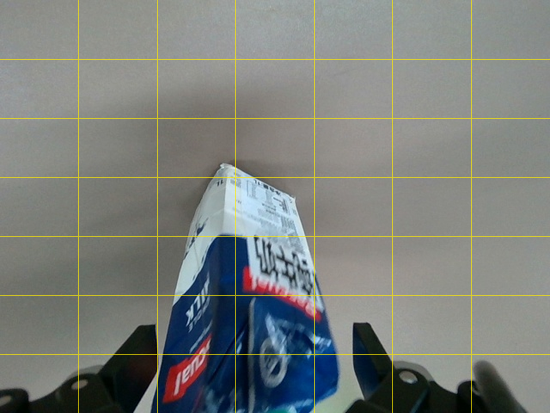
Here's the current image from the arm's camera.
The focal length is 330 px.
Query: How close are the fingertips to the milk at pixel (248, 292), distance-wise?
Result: 3.4 cm
